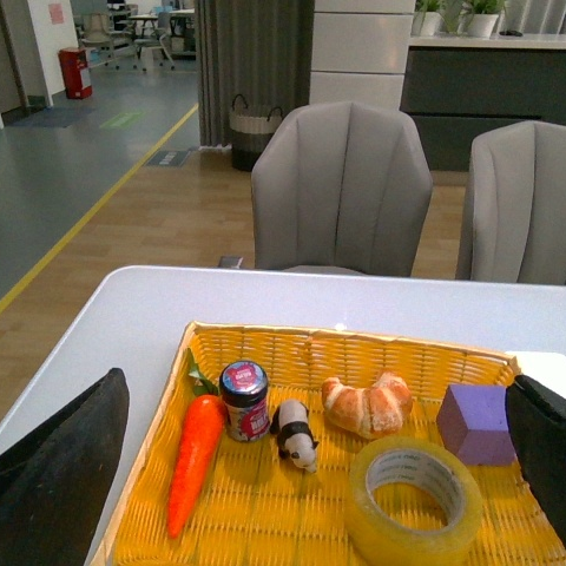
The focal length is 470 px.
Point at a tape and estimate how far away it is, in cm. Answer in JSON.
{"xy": [423, 465], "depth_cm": 42.9}
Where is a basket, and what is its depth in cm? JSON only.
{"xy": [265, 512], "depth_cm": 42.5}
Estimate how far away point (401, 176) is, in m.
1.010
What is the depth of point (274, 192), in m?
1.062
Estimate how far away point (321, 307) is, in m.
0.739
